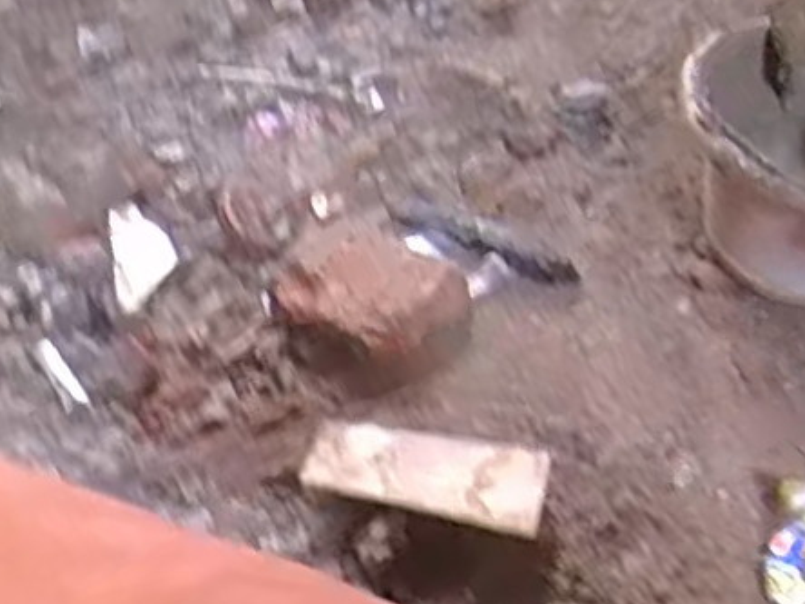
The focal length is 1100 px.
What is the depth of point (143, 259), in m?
1.02
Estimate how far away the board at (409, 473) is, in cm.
82.8
